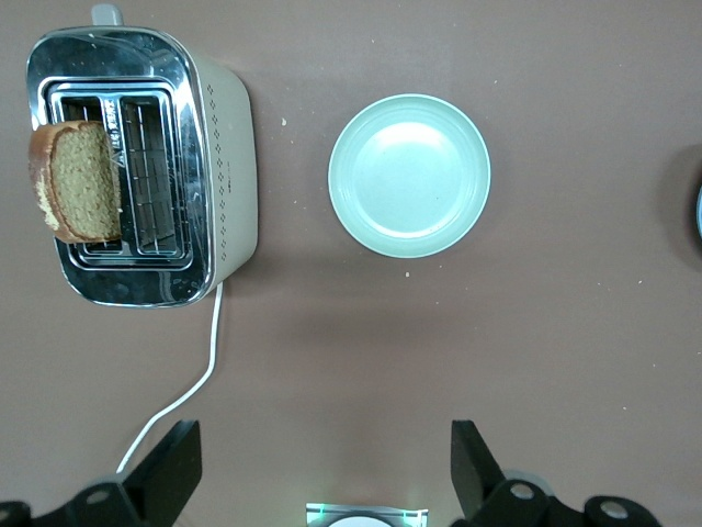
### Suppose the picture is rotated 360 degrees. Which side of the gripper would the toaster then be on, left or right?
left

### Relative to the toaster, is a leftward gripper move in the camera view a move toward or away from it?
toward

